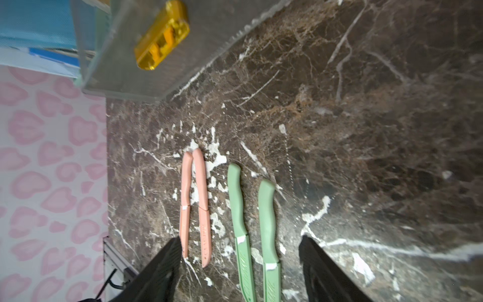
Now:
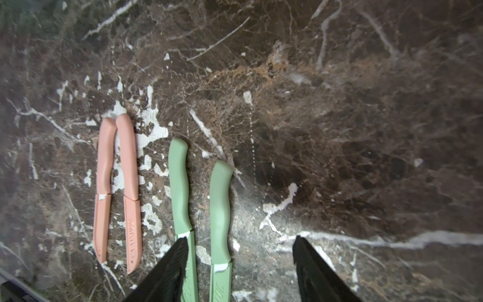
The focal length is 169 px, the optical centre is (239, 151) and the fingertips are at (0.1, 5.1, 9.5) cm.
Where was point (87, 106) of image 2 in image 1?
[174, 144]
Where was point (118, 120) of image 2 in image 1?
[193, 152]
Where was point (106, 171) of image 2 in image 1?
[186, 188]
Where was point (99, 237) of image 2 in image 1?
[183, 238]
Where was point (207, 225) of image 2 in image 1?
[258, 231]
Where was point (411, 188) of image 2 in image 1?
[444, 200]
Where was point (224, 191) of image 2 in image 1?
[269, 203]
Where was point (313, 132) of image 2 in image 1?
[339, 152]
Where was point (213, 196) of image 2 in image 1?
[261, 207]
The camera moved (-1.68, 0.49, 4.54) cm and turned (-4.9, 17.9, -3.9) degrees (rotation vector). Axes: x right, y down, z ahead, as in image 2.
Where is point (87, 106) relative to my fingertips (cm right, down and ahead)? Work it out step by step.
In image 1: (174, 144)
Lens distortion: small
Corrected for the turn = (174, 144) rotated by (4.9, -17.9, 3.9) degrees = (103, 119)
Parallax in x = 103 - 87 = 16 px
Pixels from centre = 103 - 239 = -136 px
Depth = (focal length · move right - pixels from centre · move ahead) / parallax = (169 · (-1.68) - (-136) · 4.54) / 16 = (-283.92 - (-617.44)) / 16 = 333.52 / 16 = 20.8 cm
Right of the camera ≈ -18.7 cm
Down from the camera ≈ -5.2 cm
Offset = (right, down, depth) - fingertips = (-18.7, -5.2, 20.8) - (0.1, 5.1, 9.5) = (-18.8, -10.3, 11.3) cm
Between the fingers? no
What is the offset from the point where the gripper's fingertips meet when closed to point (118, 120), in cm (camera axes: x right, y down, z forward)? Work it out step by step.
In image 1: (193, 152)
Lens distortion: small, but non-square pixels can throw off triangulation
Depth by eye ≈ 18.2 cm
Right of the camera ≈ -13.1 cm
Down from the camera ≈ -3.2 cm
Offset = (right, down, depth) - fingertips = (-13.1, -3.2, 18.2) - (0.1, 5.1, 9.5) = (-13.2, -8.3, 8.7) cm
Between the fingers? no
